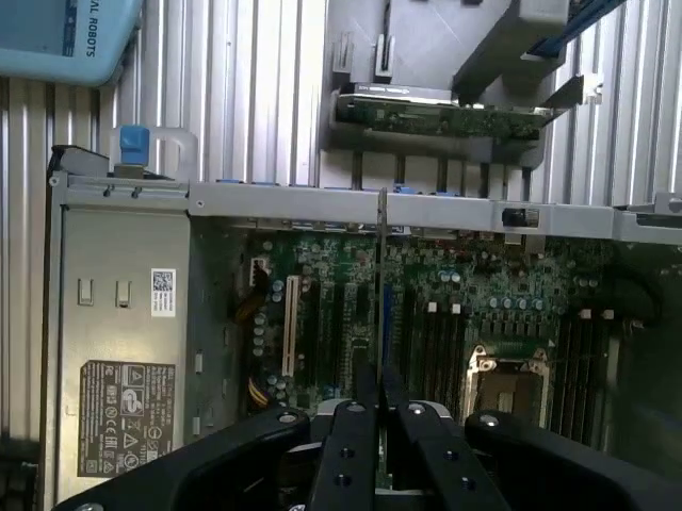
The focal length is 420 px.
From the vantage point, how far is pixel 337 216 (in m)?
0.216

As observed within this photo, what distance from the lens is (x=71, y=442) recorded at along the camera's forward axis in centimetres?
22.1

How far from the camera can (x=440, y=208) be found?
0.217 meters

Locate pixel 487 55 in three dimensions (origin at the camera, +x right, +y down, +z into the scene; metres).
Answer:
(0.107, -0.149, 0.302)

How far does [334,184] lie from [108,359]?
0.778 ft

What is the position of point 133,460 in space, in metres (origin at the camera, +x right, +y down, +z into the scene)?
(-0.111, 0.108, 0.224)

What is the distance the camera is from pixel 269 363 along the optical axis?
1.213 ft

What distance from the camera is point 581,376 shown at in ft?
1.242

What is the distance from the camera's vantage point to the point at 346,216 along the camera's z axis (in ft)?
0.709

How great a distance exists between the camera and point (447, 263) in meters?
0.371

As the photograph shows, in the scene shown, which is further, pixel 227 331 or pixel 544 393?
pixel 544 393

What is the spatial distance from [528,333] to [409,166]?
0.185 meters

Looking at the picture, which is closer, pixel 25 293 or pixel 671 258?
pixel 671 258

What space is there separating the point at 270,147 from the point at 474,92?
19.1 cm

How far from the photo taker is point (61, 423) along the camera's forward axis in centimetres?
22.0

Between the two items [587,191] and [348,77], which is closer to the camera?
[348,77]

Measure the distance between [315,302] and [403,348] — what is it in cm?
8.8
